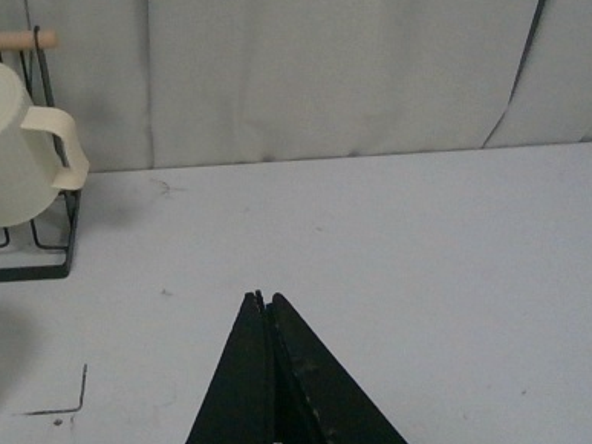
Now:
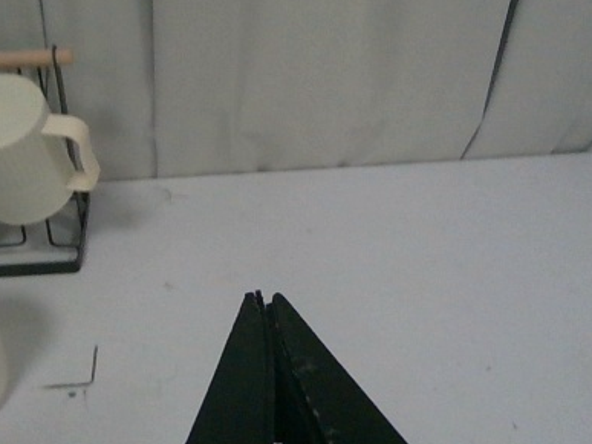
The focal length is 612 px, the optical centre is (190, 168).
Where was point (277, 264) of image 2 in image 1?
[282, 263]
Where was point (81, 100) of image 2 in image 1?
[68, 86]
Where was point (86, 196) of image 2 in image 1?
[75, 192]
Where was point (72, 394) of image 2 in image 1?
[58, 422]
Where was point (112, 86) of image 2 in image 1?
[103, 70]
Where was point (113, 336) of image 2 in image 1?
[105, 352]
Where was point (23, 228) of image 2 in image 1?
[6, 230]
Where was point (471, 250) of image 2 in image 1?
[497, 251]
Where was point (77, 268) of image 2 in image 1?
[65, 273]
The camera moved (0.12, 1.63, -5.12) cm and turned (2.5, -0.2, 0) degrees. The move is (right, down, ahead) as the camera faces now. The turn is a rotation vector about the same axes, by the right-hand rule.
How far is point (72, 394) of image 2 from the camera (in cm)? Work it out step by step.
Same point in image 1: (58, 422)
Lens distortion: small
Corrected for the turn = (58, 422) rotated by (-2.5, 0.2, 0) degrees = (58, 454)
Shift in y = 454 − 394 = 60 px
Pixels from centre = 454 − 168 = 286 px
Depth = (focal length × move down − pixels from centre × move ahead) / shift = (612 × 1.63 − 286 × (-5.12)) / 60 = (997.56 − (-1464.32)) / 60 = 2461.88 / 60 = 41.0 cm
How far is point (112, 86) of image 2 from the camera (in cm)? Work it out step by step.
Same point in image 1: (103, 70)
Lens distortion: small
Corrected for the turn = (103, 70) rotated by (-2.5, 0.2, 0) degrees = (106, 97)
Shift in y = 97 − 86 = 11 px
Pixels from centre = 97 − 168 = -71 px
Depth = (focal length × move down − pixels from centre × move ahead) / shift = (612 × 1.63 − (-71) × (-5.12)) / 11 = (997.56 − 363.52) / 11 = 634.04 / 11 = 57.6 cm
